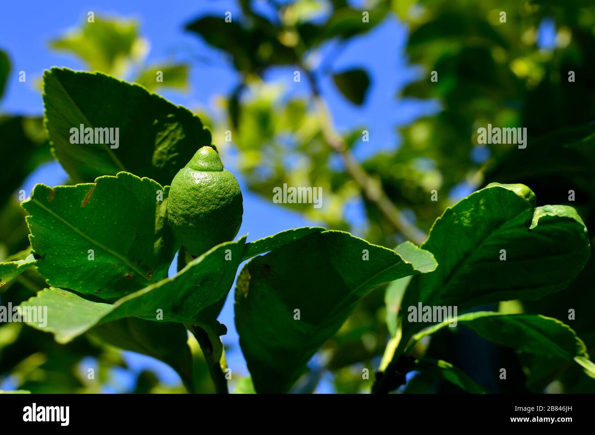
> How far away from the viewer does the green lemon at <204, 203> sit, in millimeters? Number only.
378
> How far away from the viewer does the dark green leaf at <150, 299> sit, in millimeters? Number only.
354
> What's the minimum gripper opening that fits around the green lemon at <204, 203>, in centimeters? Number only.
3.4
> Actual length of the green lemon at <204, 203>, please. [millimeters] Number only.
48
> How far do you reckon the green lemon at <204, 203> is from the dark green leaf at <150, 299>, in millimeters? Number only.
50
